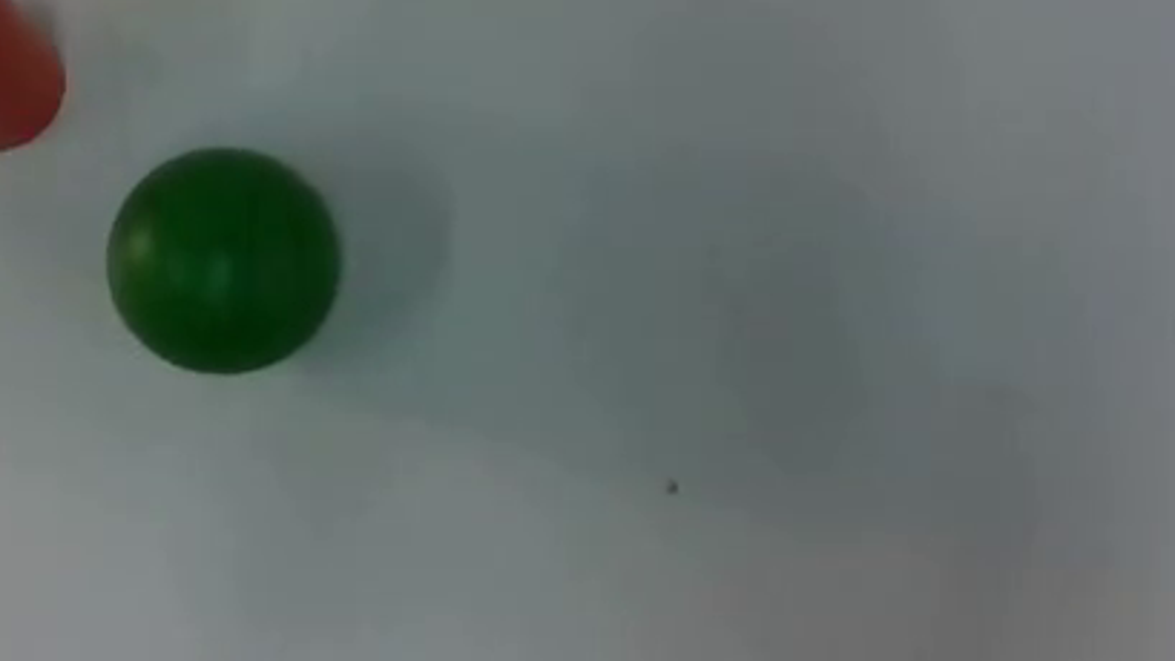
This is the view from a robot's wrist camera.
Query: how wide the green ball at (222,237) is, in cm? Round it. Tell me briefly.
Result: Roughly 4 centimeters.
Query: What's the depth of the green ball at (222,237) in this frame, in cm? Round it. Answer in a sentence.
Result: I'd say 32 centimeters.
